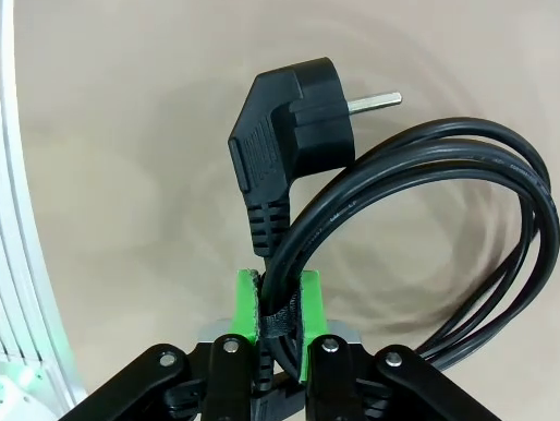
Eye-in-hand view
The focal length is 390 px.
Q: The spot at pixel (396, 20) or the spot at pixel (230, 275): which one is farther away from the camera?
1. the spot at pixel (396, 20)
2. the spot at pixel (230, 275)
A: 2.
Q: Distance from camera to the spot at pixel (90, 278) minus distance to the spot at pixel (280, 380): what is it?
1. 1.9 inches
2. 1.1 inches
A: 1.
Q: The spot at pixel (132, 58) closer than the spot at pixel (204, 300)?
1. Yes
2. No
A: 1.
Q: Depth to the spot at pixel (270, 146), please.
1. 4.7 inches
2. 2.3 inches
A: 1.
